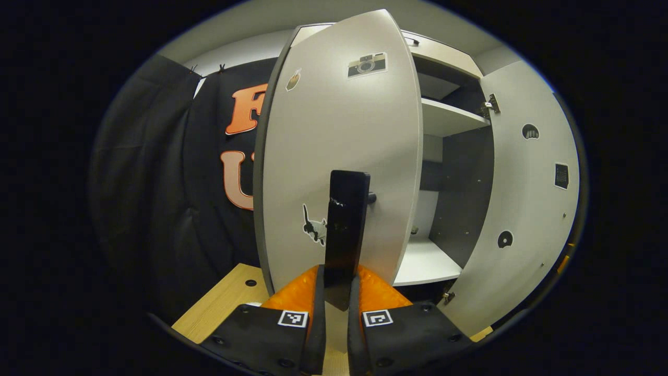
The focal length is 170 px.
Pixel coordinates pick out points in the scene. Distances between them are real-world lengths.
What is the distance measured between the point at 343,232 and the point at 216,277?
115.9 centimetres

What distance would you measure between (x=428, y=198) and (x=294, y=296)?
0.603 m

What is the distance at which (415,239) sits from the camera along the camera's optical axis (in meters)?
0.563

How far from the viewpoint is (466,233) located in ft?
1.117

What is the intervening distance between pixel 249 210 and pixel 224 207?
0.160 meters

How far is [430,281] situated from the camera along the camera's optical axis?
32.5cm

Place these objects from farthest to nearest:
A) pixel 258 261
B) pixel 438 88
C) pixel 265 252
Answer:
pixel 258 261, pixel 438 88, pixel 265 252

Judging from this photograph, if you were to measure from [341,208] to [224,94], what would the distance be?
0.978 metres

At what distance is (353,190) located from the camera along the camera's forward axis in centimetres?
9.0

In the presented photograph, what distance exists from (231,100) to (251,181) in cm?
50.5

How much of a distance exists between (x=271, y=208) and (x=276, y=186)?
47 mm

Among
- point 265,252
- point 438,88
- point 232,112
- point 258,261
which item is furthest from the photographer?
point 258,261

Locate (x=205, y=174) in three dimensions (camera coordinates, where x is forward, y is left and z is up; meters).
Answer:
(0.668, 0.660, 0.091)

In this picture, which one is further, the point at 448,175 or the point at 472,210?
the point at 448,175

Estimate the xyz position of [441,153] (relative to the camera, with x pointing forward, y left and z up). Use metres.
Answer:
(0.502, -0.391, 0.151)

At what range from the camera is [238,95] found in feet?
1.997

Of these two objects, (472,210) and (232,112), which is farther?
(232,112)

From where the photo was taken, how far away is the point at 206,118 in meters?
0.596

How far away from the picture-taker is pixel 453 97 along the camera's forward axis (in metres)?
0.381

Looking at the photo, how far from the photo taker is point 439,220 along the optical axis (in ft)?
1.672

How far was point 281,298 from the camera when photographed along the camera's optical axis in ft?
0.252

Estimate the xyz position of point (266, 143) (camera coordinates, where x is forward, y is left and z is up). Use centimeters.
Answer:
(26.3, 11.7, 9.2)

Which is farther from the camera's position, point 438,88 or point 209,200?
point 209,200
